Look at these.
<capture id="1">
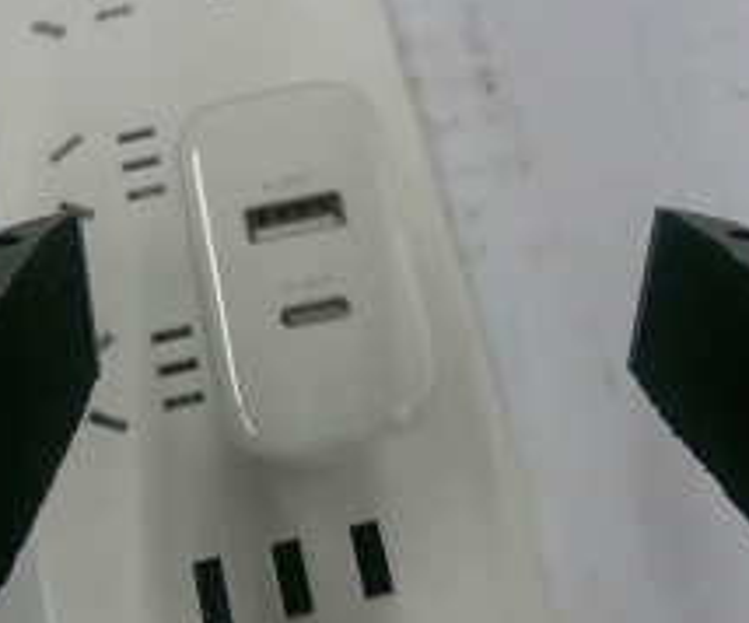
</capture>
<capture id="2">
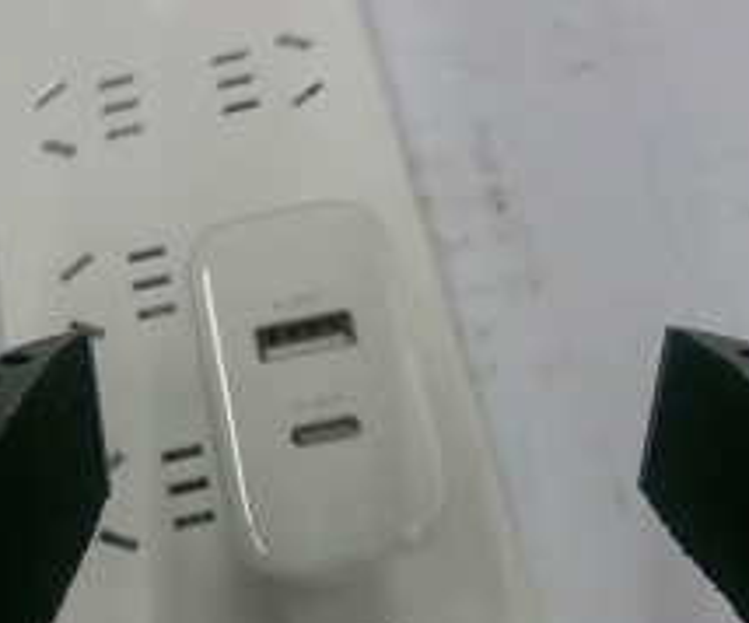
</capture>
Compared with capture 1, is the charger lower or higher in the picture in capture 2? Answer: Lower.
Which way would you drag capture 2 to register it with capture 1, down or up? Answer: Up.
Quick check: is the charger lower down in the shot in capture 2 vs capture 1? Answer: Yes.
